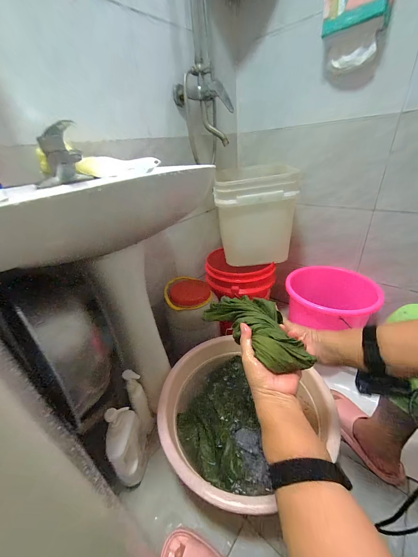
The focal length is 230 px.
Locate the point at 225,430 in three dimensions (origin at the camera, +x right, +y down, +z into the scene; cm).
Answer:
(4.7, 42.9, 63.9)

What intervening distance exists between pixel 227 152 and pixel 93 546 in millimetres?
1514

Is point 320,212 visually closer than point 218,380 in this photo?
No

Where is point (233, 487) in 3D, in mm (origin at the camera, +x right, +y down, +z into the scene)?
(59, 494, 533)

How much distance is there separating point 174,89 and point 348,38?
52.8 cm

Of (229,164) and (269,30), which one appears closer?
(269,30)

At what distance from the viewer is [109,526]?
2.436 feet

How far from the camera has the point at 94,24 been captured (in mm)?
542

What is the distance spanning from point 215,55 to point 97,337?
40.36 inches

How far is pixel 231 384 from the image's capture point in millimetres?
762

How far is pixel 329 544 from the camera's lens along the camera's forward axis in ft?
0.608

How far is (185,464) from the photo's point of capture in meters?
0.530

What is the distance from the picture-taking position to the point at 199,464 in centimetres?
58.0

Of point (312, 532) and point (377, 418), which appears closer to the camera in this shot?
point (312, 532)

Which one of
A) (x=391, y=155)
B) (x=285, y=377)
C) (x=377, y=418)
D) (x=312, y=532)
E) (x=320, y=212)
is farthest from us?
(x=320, y=212)

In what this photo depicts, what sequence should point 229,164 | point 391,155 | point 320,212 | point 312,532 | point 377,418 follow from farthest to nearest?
point 229,164, point 320,212, point 391,155, point 377,418, point 312,532

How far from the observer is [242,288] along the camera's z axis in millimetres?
923

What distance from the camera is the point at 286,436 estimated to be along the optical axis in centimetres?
26.7

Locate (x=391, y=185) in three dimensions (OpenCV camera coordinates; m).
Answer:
(0.635, -0.321, 0.784)

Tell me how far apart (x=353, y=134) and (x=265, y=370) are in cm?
89.4

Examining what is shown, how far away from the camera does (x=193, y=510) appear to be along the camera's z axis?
592 mm

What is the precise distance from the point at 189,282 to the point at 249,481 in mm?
620

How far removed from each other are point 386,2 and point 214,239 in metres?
0.872
